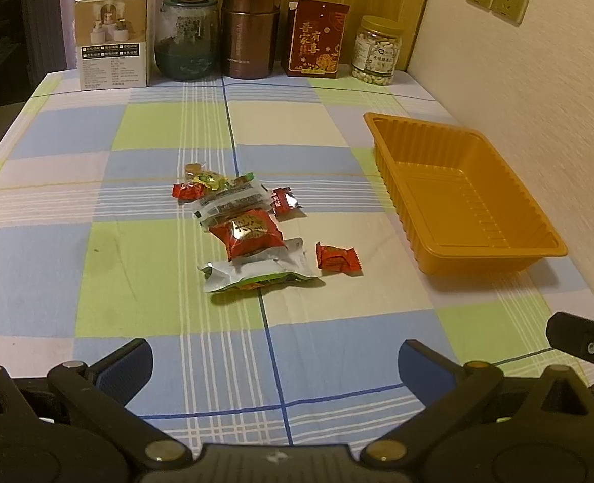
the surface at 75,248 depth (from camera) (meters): 0.351
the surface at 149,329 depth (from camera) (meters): 0.307
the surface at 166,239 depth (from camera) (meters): 0.382
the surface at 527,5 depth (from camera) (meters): 0.461
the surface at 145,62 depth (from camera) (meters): 0.583
